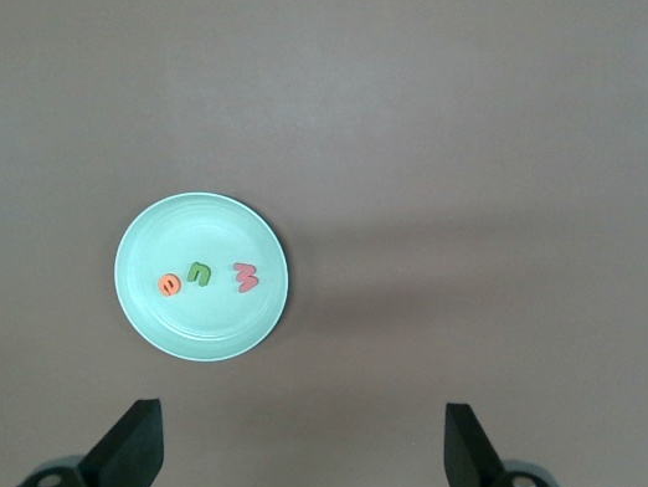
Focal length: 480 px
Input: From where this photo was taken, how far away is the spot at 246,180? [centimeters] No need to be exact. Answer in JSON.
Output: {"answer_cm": 55}
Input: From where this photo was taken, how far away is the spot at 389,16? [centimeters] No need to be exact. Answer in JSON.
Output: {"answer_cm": 52}
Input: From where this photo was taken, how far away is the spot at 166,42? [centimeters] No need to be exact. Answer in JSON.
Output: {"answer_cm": 53}
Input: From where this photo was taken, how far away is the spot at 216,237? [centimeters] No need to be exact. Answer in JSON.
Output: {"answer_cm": 56}
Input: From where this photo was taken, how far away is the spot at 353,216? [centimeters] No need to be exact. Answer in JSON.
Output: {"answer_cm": 56}
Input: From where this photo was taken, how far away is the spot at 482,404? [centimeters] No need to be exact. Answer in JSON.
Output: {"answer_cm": 59}
